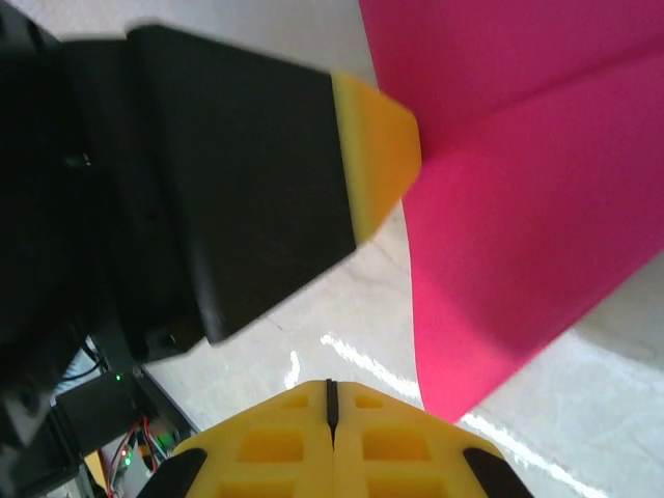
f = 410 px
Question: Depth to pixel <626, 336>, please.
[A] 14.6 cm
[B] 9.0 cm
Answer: B

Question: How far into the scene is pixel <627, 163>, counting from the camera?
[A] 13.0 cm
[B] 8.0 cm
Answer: B

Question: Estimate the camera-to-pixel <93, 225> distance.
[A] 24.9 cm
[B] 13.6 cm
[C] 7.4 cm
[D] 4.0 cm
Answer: C

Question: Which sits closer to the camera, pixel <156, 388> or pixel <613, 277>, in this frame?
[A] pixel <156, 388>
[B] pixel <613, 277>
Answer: B

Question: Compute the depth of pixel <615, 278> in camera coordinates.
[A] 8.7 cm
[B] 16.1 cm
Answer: A

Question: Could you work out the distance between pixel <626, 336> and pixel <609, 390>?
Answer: 1.5 cm

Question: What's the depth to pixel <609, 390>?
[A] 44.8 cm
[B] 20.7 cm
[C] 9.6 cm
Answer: C

